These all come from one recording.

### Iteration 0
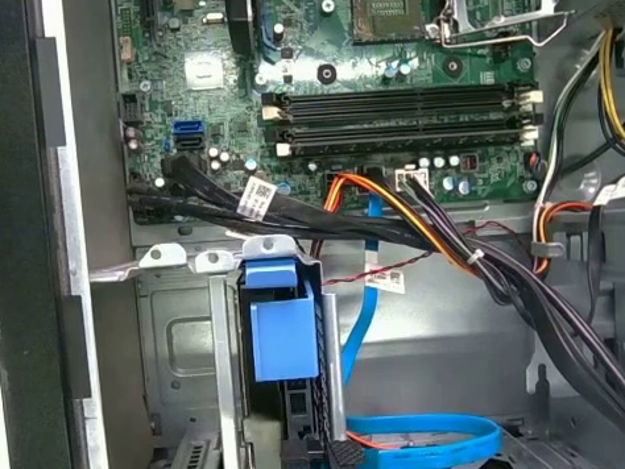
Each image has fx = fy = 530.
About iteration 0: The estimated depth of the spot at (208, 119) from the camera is 30.4 centimeters.

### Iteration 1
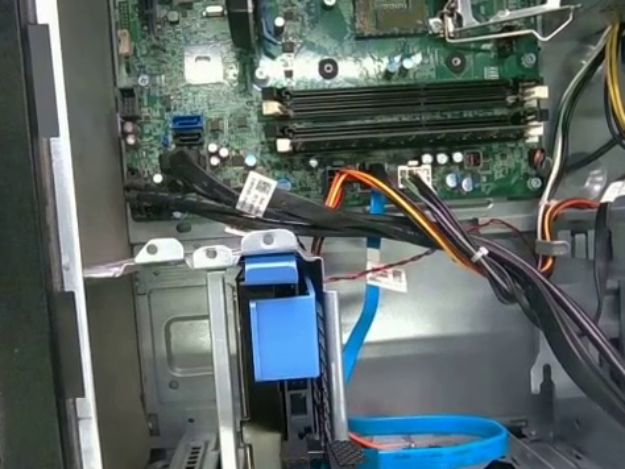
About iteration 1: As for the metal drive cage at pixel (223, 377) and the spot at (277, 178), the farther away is the spot at (277, 178).
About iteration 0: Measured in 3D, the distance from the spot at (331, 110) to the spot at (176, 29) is 10.0 centimeters.
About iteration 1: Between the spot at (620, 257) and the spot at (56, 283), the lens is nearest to the spot at (56, 283).
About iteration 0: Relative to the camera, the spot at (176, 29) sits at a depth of 30.0 centimeters.
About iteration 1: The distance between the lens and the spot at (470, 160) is 30.8 centimeters.
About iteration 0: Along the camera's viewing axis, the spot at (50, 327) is 14.6 centimeters out.
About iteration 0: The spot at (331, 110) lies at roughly 30.6 centimeters from the camera.
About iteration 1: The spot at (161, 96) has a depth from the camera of 29.6 centimeters.
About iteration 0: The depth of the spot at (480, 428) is 19.1 centimeters.
